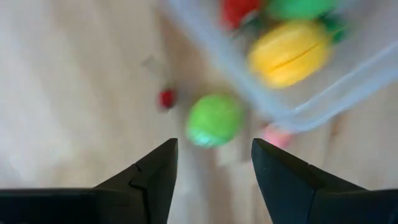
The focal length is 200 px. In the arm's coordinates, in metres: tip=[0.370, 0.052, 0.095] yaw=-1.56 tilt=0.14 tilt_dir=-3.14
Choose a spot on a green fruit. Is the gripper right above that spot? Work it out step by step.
Green fruit: at (214, 119)
Spot straight below the gripper: (211, 82)
Offset right in the image: about 0.002 m
Offset up in the image: about -0.023 m
Image right, in the arm's axes = (cos(yaw), sin(yaw)) = (cos(-1.56), sin(-1.56)) = (0.011, -1.000)
Image up, in the arm's axes = (-sin(yaw), cos(yaw)) = (1.000, 0.011)
Move = offset right * image right + offset up * image up = 0.002 * (0.011, -1.000) + (-0.023) * (1.000, 0.011) = (-0.023, -0.002) m
Goal = tip + move = (0.370, 0.052) + (-0.023, -0.002) = (0.347, 0.050) m
Length of the move = sqrt((-0.023)^2 + (-0.002)^2) = 0.023 m
Lined up (within 0.02 m)? 0.023 >= 0.02, so no
